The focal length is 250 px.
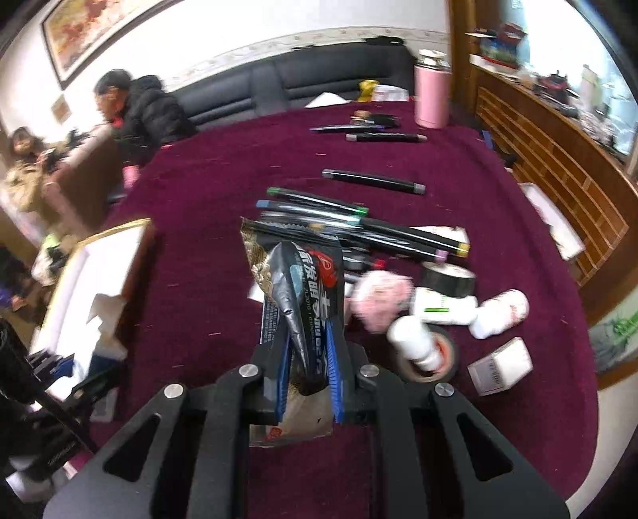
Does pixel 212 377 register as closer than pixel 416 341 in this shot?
No

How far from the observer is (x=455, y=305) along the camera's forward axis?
182 mm

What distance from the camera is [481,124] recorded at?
2.618ft

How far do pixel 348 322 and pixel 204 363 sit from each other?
153 millimetres

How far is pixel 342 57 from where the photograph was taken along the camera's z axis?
39.41 inches

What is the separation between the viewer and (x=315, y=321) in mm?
105

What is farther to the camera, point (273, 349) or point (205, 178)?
point (205, 178)

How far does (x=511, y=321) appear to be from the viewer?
6.33 inches

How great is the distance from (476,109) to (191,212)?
54.33 inches

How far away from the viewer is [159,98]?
2.241ft

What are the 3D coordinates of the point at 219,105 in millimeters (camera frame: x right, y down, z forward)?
(-515, -930, 1172)

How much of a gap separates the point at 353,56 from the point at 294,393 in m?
1.520

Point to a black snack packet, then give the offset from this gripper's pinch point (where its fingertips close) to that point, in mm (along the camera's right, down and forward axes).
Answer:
[303, 296], offset (-3, -22, -23)

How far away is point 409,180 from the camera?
0.329m

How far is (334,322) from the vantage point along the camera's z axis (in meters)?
0.106

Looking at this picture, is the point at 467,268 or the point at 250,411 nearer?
the point at 250,411

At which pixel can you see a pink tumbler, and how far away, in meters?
(433, 92), 0.349 meters

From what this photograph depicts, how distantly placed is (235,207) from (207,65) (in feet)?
4.964

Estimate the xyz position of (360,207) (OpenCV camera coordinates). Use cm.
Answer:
(6.5, -6.9, 29.2)
